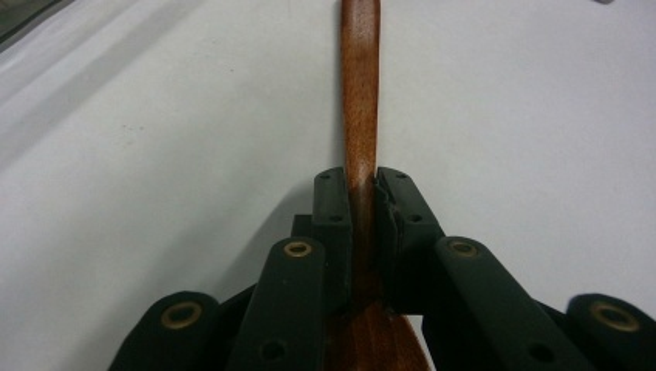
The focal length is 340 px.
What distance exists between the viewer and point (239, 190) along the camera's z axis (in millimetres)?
111

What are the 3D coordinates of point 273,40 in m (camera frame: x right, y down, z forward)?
(-0.021, -0.057, 0.131)

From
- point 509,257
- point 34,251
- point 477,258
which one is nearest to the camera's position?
point 477,258

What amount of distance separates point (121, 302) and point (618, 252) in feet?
0.560

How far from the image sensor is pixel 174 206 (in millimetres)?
107

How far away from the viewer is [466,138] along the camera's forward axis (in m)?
0.129

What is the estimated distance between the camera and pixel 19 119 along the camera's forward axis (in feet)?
0.355

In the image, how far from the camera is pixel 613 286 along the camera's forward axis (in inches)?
4.73

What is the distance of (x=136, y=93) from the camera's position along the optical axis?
116mm

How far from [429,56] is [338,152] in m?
0.063

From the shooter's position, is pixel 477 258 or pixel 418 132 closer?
pixel 477 258

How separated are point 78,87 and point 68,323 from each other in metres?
0.077

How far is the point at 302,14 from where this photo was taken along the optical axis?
13.6 cm

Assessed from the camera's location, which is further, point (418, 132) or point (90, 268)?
point (418, 132)

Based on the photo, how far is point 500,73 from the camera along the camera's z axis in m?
0.141

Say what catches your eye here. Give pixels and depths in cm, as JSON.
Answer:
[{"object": "wooden handle", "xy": [359, 93], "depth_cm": 10.9}]

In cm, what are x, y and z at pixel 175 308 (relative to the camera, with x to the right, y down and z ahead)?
(-2.7, 2.1, 5.8)
